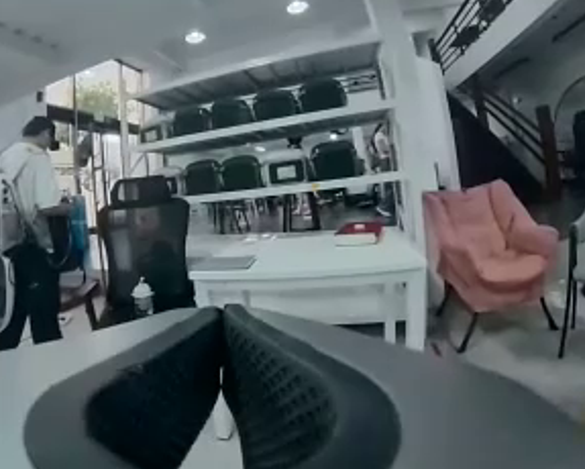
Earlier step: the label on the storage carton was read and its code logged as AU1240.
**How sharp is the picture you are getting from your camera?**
The picture is rather soft and blurry, with little fine detail.

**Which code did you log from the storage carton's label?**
The code I logged from the carton's label was AU1240.

**i need the depth for the worktop at pixel (304, 262)
I need it in feet. Number only.**
4.3

**Need the farther of the spot at pixel (484, 158) and the spot at pixel (35, 49) from the camera.**
spot at pixel (484, 158)

**Compare the depth of the spot at pixel (9, 41) and the spot at pixel (506, 125); which is closer to the camera?**
spot at pixel (9, 41)

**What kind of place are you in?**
An indoor furniture showroom or office-like space

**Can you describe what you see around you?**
I see a bright indoor space with a white table, a black mesh office chair and a pink armchair. Behind the table, tall white shelves hold rows of dark chairs. A person in a light top and dark trousers stands on the left near some glass doors.

**Next: the spot at pixel (176, 202) or the spot at pixel (268, 98), which is closer to the camera?**
spot at pixel (176, 202)

